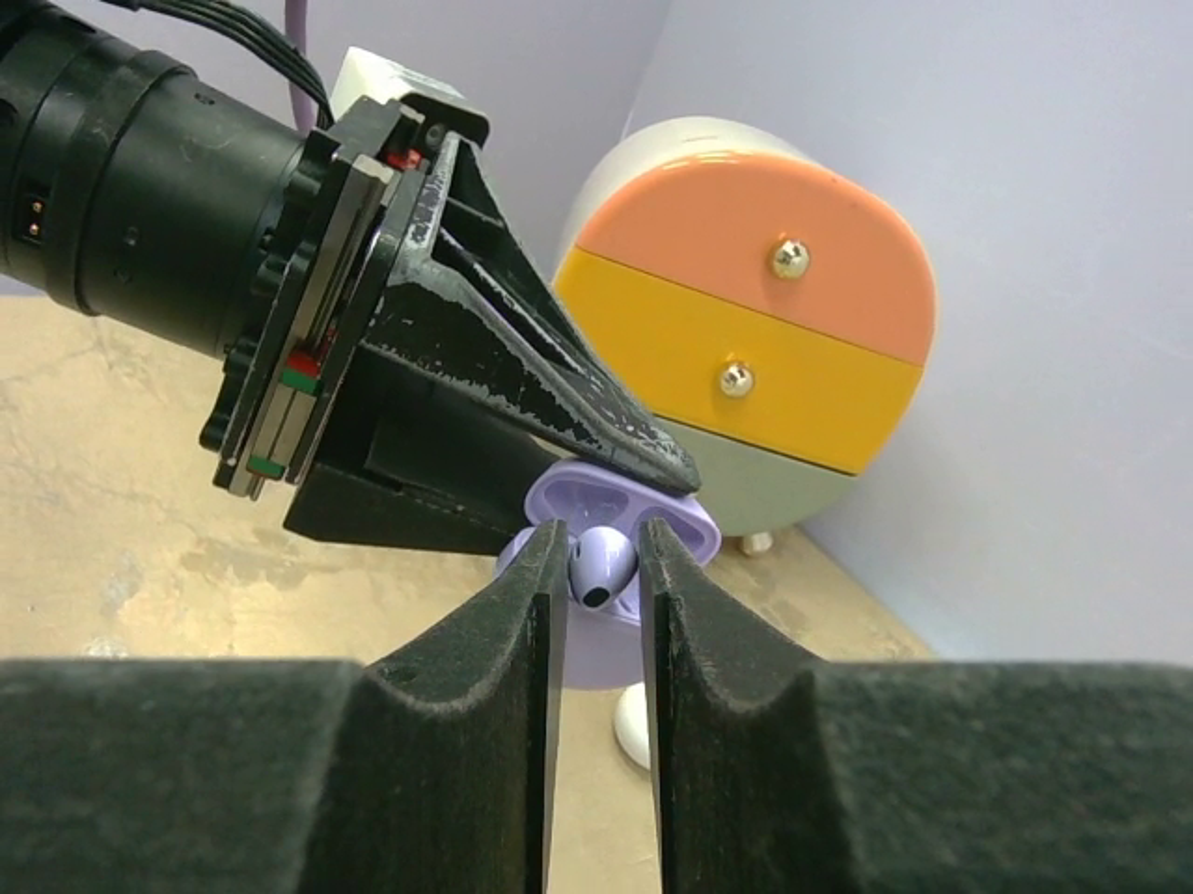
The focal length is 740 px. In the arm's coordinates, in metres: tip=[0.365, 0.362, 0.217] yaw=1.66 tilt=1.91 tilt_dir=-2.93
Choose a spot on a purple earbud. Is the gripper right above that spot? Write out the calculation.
Purple earbud: pixel (603, 559)
Spot straight below the gripper: below the picture
Error right in the picture ≈ 0.000 m
Error up in the picture ≈ -0.011 m, after correcting for the viewing angle (in raw pixels, the point is above the landing spot)
Picture right, in the arm's axes = (cos(yaw), sin(yaw)) = (cos(1.66), sin(1.66)) = (-0.089, 0.996)
Picture up, in the arm's axes = (-sin(yaw), cos(yaw)) = (-0.996, -0.089)
Move = error right · picture right + error up · picture up = 0.000 · (-0.089, 0.996) + (-0.011) · (-0.996, -0.089) = (0.011, 0.001) m
Goal = tip + move = (0.365, 0.362) + (0.011, 0.001) = (0.376, 0.363) m
Length of the move = √(0.011² + 0.001²) = 0.011 m
Lined up (within 0.02 m)? 0.011 < 0.02, so yes
